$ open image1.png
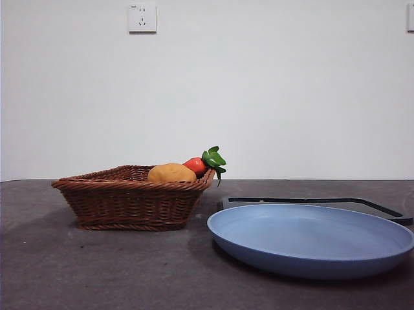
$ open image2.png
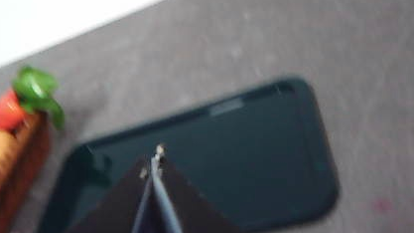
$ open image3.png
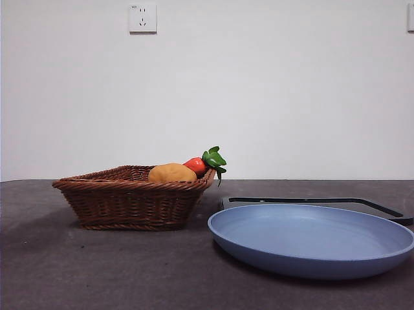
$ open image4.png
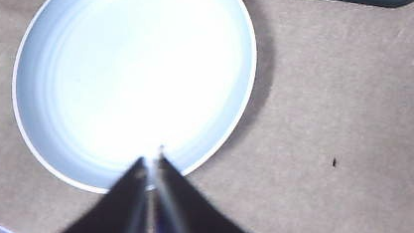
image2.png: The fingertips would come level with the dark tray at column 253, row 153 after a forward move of 0.22 m.
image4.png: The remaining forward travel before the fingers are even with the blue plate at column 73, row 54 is 0.27 m.
